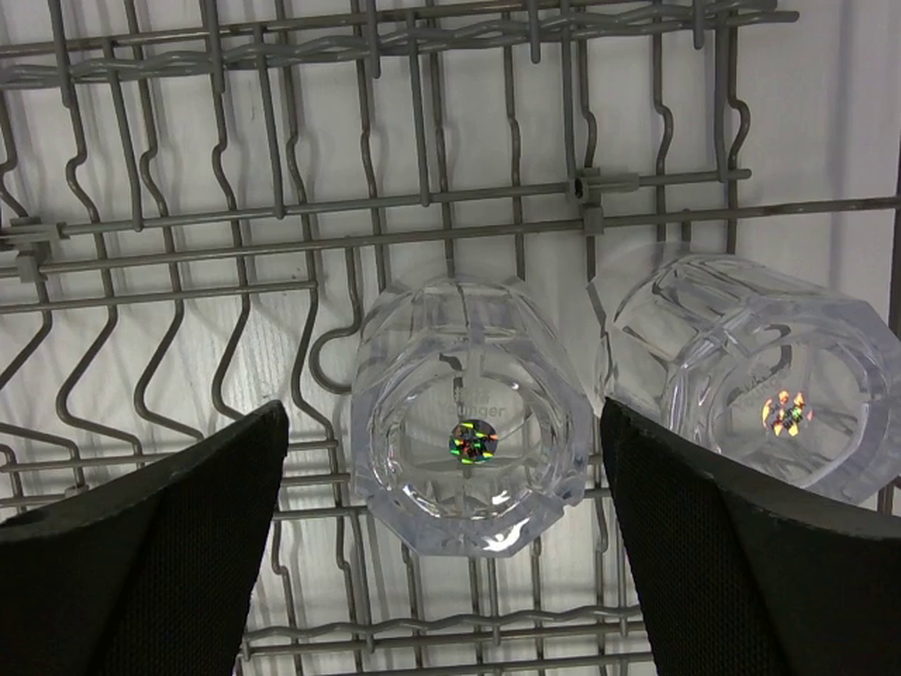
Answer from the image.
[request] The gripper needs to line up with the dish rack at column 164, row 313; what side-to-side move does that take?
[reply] left by 11.9 cm
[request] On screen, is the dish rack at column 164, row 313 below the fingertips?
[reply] no
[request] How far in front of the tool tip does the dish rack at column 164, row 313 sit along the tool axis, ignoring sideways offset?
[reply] 8.0 cm
